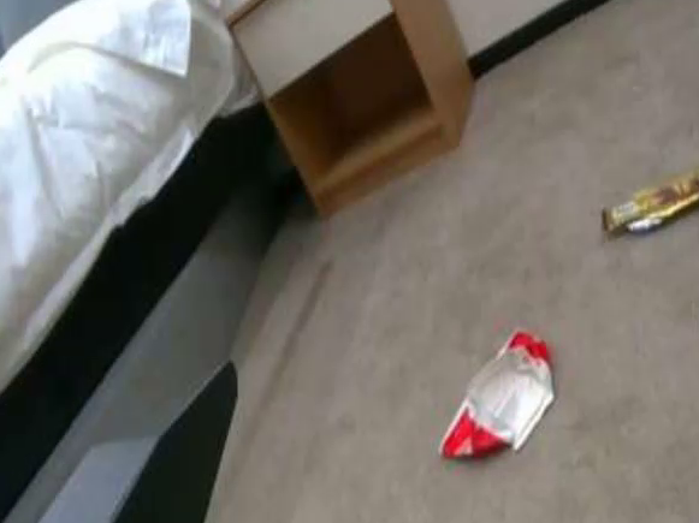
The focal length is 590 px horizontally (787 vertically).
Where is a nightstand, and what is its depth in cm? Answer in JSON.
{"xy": [348, 40], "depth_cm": 130.6}
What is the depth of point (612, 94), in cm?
110.6
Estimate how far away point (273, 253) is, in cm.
155.7
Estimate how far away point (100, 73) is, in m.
1.07
